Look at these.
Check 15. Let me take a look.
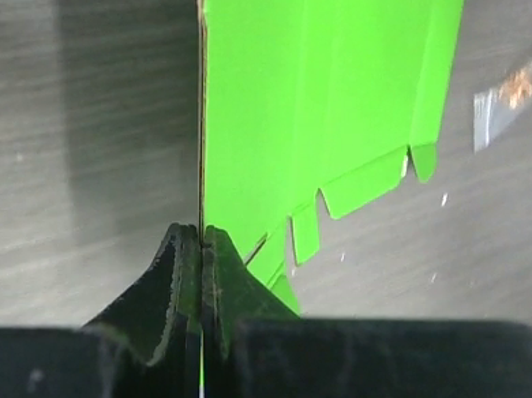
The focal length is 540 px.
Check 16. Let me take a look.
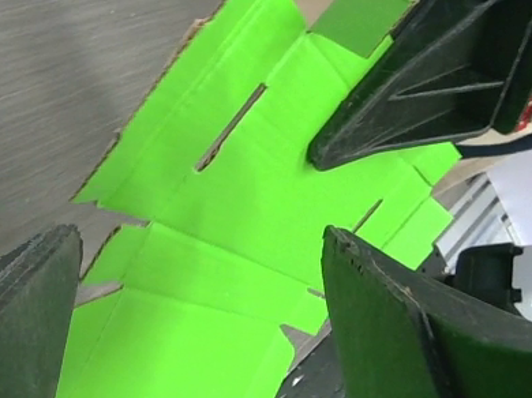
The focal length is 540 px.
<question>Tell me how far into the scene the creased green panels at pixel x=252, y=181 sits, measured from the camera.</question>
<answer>Roughly 7 inches.</answer>
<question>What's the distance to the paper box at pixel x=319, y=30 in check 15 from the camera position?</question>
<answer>About 9 inches from the camera.</answer>
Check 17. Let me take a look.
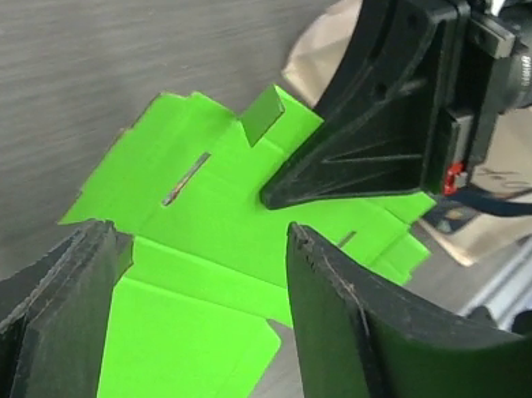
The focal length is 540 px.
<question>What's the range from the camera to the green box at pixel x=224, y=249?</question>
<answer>11 inches, roughly.</answer>
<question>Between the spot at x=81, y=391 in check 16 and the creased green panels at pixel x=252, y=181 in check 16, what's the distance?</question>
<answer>Just about 4 inches.</answer>
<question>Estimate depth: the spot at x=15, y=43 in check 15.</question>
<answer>The depth is 7 inches.</answer>
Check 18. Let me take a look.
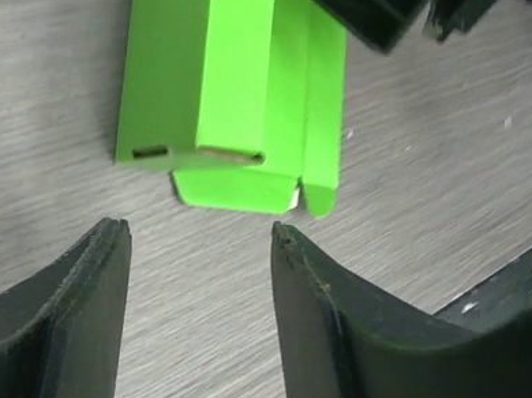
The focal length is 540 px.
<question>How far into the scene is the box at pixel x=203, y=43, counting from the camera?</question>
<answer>That's 7 inches.</answer>
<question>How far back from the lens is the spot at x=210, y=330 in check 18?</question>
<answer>Somewhere near 10 inches.</answer>
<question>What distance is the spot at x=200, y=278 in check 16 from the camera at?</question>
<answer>8 inches or so.</answer>
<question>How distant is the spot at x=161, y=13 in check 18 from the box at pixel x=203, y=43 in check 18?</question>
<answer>Estimated: 2 inches.</answer>
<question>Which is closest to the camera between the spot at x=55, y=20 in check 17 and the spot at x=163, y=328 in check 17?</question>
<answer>The spot at x=163, y=328 in check 17.</answer>
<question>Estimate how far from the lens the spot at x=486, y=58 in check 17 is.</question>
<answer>It's 9 inches away.</answer>
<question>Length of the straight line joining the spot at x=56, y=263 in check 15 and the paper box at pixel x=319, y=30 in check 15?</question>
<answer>About 6 inches, straight-line.</answer>
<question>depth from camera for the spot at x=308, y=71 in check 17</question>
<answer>It's roughly 24 inches from the lens.</answer>
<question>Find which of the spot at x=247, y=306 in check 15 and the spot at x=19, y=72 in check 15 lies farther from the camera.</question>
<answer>The spot at x=19, y=72 in check 15, I'd say.</answer>
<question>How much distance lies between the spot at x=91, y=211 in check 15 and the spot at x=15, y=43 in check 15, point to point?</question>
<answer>That's roughly 3 inches.</answer>
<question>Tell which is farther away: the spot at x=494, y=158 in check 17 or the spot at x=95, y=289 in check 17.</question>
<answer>The spot at x=494, y=158 in check 17 lies farther out.</answer>
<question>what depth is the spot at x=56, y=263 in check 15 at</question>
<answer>Roughly 9 inches.</answer>
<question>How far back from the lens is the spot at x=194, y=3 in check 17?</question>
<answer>Looks like 22 inches.</answer>
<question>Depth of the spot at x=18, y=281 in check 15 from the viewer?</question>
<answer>About 8 inches.</answer>
